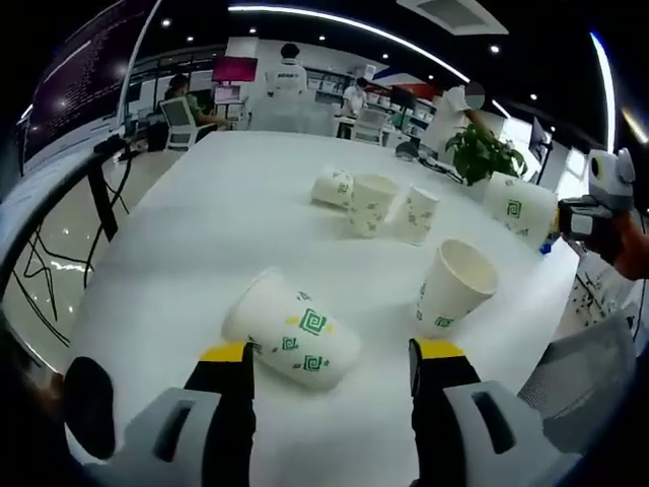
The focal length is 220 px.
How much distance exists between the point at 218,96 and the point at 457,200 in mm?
2869

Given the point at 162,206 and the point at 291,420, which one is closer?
the point at 291,420

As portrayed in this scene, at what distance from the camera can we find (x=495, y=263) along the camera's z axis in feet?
1.166

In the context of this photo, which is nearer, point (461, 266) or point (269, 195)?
point (461, 266)

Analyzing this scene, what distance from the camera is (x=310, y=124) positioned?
39.12 inches

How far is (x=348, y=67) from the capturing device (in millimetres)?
3998

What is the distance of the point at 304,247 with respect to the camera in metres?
0.288

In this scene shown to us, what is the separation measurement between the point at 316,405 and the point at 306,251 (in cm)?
18.9

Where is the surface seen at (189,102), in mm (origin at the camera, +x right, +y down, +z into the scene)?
(-1111, -1115, 1153)

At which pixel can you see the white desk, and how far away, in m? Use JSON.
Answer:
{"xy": [203, 234], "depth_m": 0.265}

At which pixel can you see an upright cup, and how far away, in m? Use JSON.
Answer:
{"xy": [450, 287], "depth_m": 0.156}

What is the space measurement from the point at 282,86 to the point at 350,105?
2206mm

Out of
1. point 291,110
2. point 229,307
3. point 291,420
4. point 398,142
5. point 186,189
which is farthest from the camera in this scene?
point 398,142

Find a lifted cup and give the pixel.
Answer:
(520, 206)

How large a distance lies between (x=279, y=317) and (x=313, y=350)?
0.102 feet

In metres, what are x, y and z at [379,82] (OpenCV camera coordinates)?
(1.373, -4.352, 4.498)

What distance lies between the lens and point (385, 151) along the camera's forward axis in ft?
3.488

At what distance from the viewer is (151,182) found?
5.501ft

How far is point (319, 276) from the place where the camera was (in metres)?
0.249

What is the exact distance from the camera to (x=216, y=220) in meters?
0.297
